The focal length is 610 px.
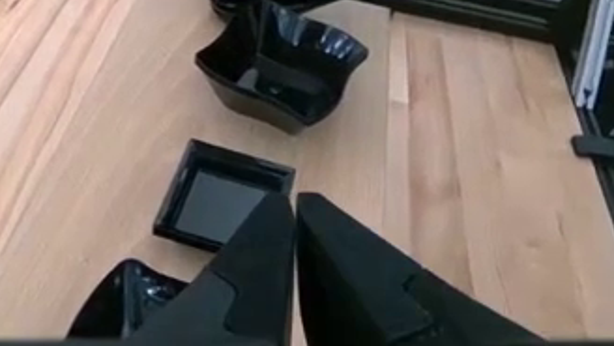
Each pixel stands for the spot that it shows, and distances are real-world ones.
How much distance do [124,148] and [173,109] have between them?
44 millimetres

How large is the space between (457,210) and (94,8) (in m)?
0.437

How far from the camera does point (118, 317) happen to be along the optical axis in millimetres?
261

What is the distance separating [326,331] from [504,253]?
19.94 inches

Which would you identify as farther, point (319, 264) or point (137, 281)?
point (137, 281)

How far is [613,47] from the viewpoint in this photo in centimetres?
78.1

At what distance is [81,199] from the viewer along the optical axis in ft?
1.053

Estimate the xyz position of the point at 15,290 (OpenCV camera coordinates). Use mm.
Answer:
(-139, 57, 281)

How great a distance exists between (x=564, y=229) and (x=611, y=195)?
8.1 centimetres

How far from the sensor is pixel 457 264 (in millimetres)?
542

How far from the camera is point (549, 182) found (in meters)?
0.633

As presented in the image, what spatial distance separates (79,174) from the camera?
330mm

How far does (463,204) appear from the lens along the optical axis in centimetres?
58.6

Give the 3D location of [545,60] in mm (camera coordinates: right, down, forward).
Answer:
(289, -139, 765)

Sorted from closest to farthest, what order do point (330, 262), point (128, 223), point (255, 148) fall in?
point (330, 262), point (128, 223), point (255, 148)

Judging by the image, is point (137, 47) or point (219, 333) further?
point (137, 47)

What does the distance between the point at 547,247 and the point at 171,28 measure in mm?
386

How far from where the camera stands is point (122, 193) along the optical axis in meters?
0.330

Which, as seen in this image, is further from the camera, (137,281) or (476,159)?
(476,159)

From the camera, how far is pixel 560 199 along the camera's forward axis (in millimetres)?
621

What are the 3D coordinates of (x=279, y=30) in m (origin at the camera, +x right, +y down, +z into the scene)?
(-0.019, -0.097, 0.408)

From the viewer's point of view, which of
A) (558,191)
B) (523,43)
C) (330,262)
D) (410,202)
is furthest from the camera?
(523,43)

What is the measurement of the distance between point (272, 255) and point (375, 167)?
31.1 cm
